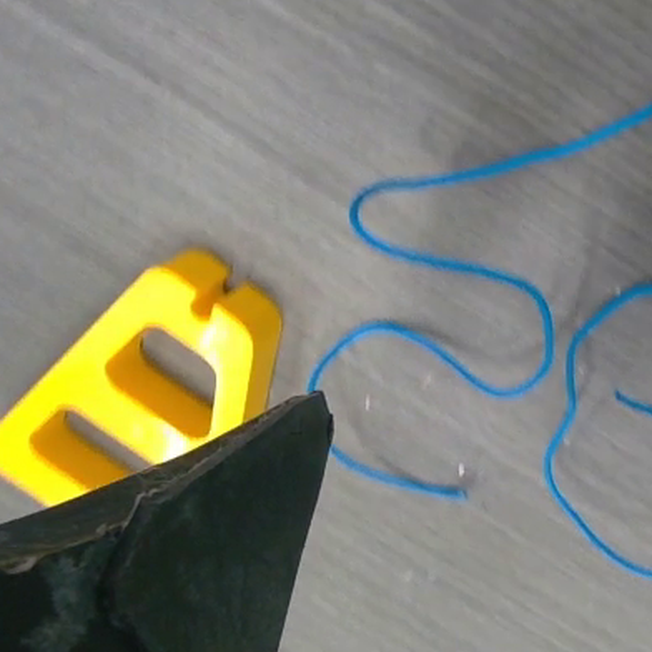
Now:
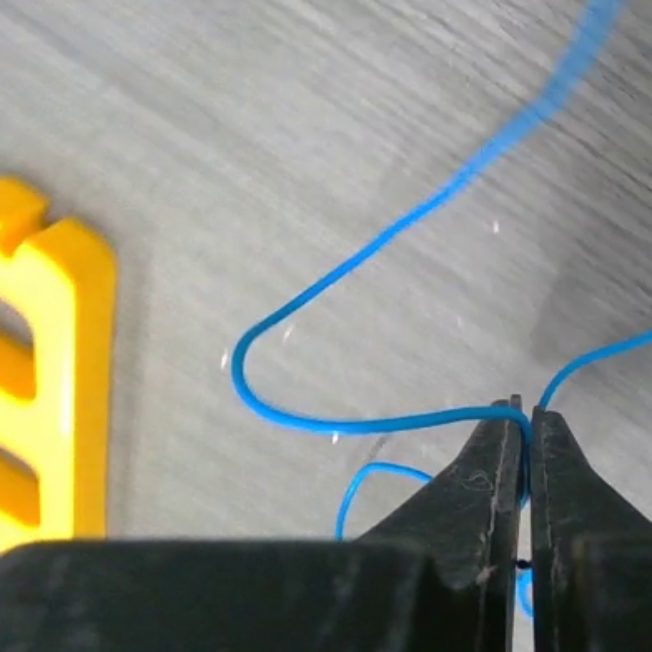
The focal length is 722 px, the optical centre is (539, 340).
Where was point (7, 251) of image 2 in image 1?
[201, 313]
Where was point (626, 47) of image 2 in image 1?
out of view
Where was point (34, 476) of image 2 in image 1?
hidden
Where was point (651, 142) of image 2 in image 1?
out of view
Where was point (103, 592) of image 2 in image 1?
on the gripper
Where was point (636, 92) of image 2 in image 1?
out of view
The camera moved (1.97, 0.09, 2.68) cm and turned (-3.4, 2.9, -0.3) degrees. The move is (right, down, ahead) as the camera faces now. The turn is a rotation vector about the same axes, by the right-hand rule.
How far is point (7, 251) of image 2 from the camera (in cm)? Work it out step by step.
In image 1: (201, 313)
Lens distortion: too large to triangulate
Estimated depth: about 16.4 cm
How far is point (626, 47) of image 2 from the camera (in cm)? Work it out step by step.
In image 1: out of view, so can't triangulate
Estimated depth: about 12.9 cm
